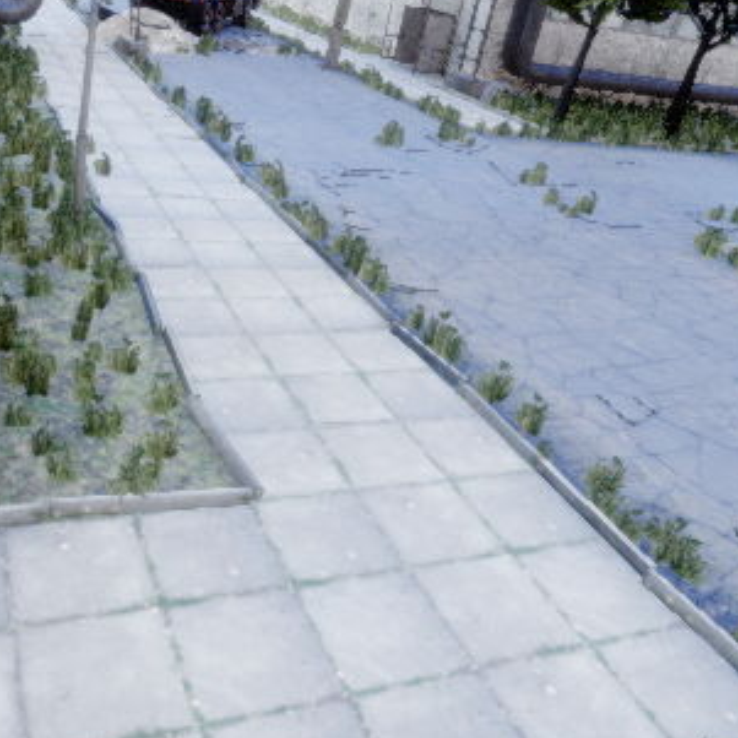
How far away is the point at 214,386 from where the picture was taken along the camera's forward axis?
26.5 ft

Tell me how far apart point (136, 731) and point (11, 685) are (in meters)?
0.82

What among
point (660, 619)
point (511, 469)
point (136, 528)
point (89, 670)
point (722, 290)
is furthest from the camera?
point (722, 290)

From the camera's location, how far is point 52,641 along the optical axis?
4820mm

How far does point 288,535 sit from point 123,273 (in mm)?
4673

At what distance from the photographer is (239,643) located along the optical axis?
5196mm

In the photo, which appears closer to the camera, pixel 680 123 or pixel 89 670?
pixel 89 670

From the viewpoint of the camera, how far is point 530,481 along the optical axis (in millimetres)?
7824

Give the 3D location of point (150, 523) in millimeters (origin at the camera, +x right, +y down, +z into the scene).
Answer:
(-1752, 1231, 6015)

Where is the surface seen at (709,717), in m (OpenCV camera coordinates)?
(2.30, 2.41, 5.70)

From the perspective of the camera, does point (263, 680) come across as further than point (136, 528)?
No

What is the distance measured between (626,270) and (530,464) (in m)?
7.52

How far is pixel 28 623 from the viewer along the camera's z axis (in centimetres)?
488

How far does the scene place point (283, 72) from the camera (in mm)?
27272

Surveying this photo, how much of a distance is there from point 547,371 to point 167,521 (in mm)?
5659

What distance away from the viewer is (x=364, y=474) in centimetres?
729

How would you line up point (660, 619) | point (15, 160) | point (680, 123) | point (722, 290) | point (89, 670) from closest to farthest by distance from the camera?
point (89, 670) → point (660, 619) → point (15, 160) → point (722, 290) → point (680, 123)

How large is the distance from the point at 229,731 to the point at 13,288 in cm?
646

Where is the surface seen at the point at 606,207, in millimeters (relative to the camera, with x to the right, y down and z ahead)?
(5122, -3561, 18483)

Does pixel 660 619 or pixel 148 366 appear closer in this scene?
pixel 660 619

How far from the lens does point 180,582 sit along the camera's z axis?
18.2 ft

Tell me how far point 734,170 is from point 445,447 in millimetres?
21543

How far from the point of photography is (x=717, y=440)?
31.1 feet
